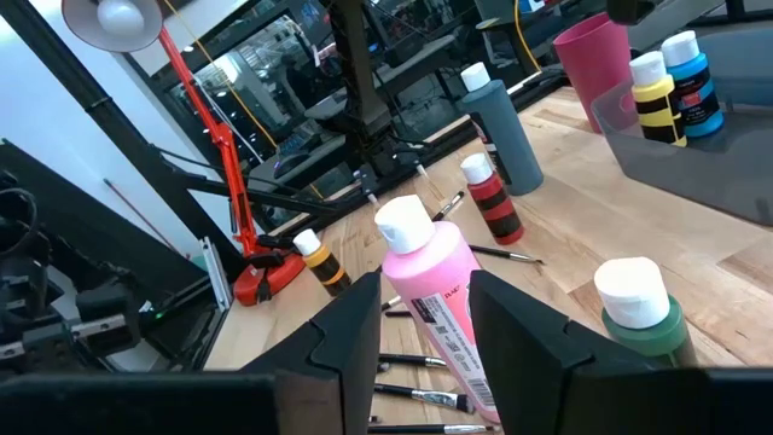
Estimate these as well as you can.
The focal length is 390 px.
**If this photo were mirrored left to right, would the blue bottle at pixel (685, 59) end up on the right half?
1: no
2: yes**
1

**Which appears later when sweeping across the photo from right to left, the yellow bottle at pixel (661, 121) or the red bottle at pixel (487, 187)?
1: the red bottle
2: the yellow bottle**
1

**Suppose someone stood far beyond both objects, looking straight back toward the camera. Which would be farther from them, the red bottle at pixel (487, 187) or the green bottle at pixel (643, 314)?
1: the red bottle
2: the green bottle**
2

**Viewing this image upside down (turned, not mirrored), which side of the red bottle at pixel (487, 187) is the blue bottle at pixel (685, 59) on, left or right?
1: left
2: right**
1

